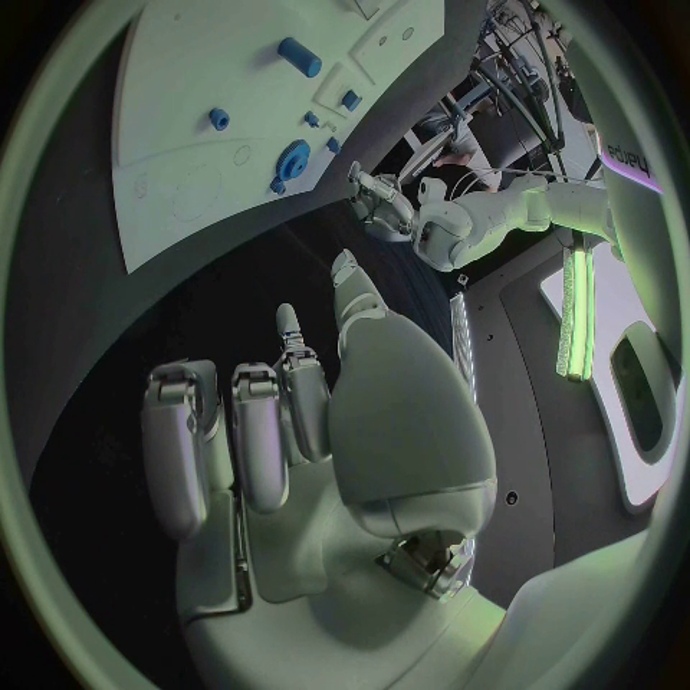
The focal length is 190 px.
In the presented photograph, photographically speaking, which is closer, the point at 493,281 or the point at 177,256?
the point at 177,256

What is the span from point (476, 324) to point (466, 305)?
1.443ft

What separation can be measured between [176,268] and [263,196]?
0.17m

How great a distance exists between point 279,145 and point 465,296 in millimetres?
2806

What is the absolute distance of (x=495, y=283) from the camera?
1938 millimetres

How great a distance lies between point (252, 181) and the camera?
0.715 feet

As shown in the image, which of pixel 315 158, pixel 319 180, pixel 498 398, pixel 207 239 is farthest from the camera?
pixel 498 398

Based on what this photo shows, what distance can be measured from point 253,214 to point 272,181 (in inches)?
2.83

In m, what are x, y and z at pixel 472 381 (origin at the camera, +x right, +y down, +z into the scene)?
(1.164, 0.258, 1.454)

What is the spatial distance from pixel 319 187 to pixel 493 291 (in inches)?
95.29

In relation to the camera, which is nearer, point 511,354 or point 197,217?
point 197,217

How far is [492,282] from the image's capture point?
1997 millimetres

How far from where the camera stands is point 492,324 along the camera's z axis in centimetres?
162.8

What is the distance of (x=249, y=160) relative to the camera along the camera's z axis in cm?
18.1

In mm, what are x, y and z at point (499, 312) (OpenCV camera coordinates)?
(1695, -275, 1627)

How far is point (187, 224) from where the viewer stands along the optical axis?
0.17 m

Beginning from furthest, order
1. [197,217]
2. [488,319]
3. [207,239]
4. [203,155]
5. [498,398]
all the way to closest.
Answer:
[488,319] > [498,398] > [207,239] > [197,217] > [203,155]

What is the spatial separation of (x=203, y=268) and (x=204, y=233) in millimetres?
70

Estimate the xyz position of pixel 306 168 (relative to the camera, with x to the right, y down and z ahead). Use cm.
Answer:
(-6.1, -26.5, 30.4)

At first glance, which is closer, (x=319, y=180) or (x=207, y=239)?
(x=207, y=239)

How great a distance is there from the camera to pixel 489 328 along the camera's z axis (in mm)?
1630

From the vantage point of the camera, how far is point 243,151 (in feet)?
0.53

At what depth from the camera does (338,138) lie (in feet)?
0.95
